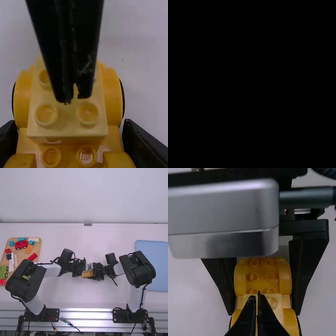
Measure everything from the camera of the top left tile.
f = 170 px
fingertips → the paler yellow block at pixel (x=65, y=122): 30 mm
